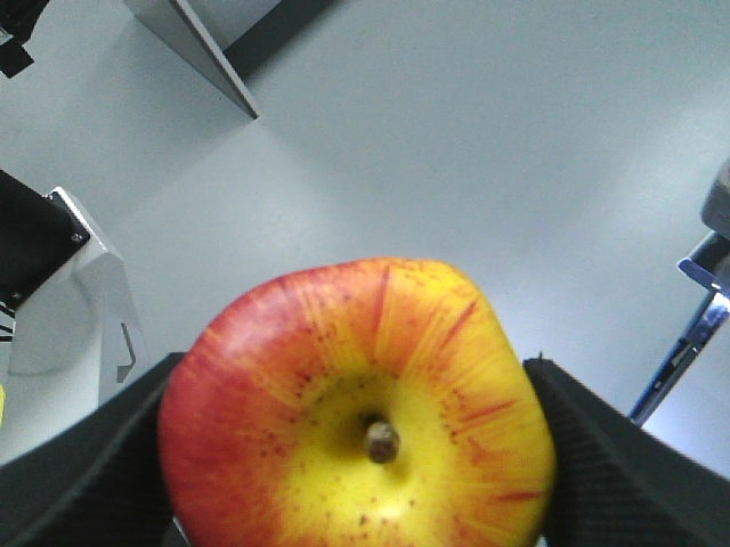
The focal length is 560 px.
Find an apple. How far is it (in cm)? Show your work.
Location: (354, 405)
Edge pixels: (162, 402), (537, 402)
Apparent span = 537 - 162 = 375 px
Actual span ~ 6.5 cm
Distance = focal length * actual span / apparent span = 560 * 6.5 / 375 = 9.7 cm
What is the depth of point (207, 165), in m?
1.573
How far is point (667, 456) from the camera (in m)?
0.084
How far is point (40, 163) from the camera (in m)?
1.755
